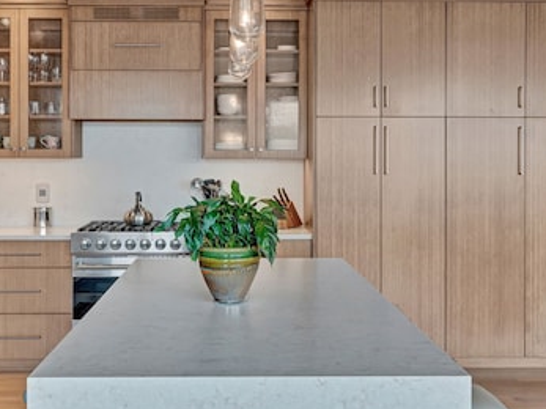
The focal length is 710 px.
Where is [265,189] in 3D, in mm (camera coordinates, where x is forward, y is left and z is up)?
(5021, 57, 107)

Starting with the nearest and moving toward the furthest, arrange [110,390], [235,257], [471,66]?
[110,390] < [235,257] < [471,66]

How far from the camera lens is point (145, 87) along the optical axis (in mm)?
4580

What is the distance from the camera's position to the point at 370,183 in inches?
175

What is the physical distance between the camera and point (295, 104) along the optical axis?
15.5ft

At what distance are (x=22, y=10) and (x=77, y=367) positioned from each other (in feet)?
11.9

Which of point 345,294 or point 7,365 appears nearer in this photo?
point 345,294

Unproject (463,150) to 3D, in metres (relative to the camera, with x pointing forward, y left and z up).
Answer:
(4.49, -1.18, 0.34)

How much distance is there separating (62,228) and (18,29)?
1362 millimetres

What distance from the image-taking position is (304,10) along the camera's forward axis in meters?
4.64

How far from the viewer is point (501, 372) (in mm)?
4593

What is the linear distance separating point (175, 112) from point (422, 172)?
1.62 meters

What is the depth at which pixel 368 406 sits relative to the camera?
1.55 metres

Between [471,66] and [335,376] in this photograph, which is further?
[471,66]

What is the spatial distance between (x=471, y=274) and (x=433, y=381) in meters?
3.13

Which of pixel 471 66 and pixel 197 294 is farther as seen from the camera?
pixel 471 66

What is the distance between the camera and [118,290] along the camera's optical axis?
8.02 ft

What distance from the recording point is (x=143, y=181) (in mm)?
5003

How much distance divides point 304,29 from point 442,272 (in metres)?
1.79

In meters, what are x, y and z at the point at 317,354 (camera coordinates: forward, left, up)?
(1.68, -0.10, -0.34)

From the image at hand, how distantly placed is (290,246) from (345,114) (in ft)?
2.91

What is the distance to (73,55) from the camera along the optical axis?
453 cm

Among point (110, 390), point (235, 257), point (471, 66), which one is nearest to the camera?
point (110, 390)
